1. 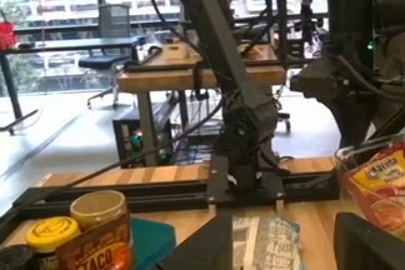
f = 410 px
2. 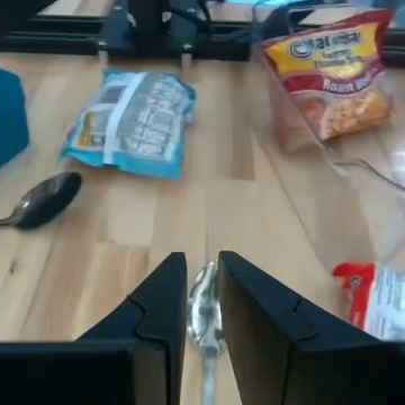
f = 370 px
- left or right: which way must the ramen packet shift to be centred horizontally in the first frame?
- left
